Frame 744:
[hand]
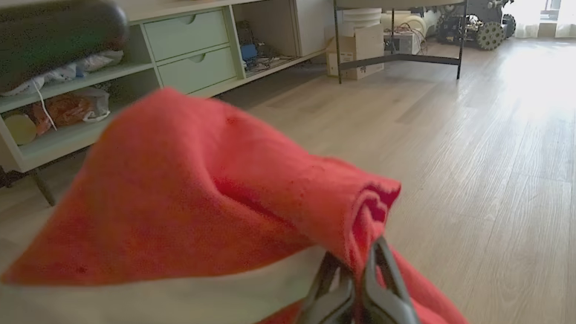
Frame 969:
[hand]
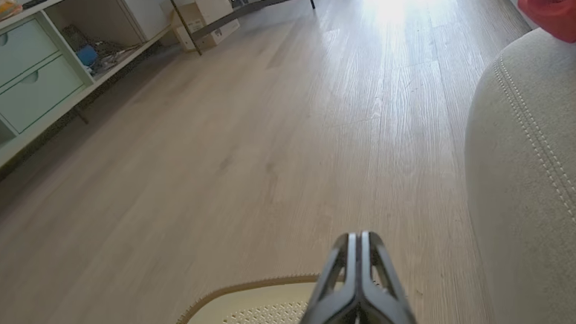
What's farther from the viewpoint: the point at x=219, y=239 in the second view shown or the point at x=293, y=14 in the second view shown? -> the point at x=293, y=14 in the second view shown
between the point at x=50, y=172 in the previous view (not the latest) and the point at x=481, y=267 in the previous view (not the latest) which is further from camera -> the point at x=50, y=172 in the previous view (not the latest)
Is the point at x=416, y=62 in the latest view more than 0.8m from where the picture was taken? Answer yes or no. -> yes
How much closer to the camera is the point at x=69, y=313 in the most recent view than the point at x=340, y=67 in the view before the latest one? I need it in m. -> 1.44m
